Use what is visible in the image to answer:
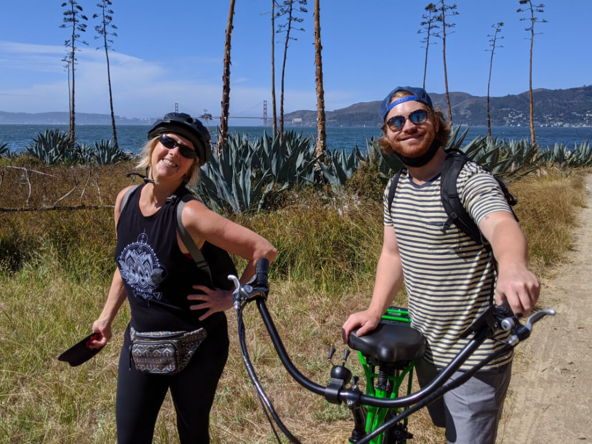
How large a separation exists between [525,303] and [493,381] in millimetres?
789

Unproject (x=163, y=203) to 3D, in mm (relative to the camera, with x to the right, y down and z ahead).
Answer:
(-537, -77, 2154)

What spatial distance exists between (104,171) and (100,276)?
10.2 meters

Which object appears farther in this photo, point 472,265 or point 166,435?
point 166,435

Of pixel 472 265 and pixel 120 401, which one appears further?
pixel 120 401

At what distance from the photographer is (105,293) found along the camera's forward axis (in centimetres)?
527

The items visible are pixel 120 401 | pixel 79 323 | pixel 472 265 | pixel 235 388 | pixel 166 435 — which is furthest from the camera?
pixel 79 323

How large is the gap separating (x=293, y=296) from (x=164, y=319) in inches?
127

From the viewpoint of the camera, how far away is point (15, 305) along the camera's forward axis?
4.80 metres

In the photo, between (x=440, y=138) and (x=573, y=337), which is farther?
(x=573, y=337)

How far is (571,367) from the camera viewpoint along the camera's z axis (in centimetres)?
419

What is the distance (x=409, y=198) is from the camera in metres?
1.97

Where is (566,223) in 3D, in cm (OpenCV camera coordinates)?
(477, 3, 943)

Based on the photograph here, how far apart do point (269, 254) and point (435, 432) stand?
1.83 m

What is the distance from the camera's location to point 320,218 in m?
7.07

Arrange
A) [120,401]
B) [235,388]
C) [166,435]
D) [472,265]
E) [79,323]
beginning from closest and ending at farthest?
[472,265] < [120,401] < [166,435] < [235,388] < [79,323]

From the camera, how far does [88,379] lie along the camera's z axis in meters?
3.70

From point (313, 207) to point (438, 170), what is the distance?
20.1 ft

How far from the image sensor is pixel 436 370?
1951 mm

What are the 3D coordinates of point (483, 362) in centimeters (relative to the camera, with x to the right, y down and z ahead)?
(39, 29, 109)

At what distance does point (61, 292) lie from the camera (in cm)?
507

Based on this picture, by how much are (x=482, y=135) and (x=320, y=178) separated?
11.1 feet

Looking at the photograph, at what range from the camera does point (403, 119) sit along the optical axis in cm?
194
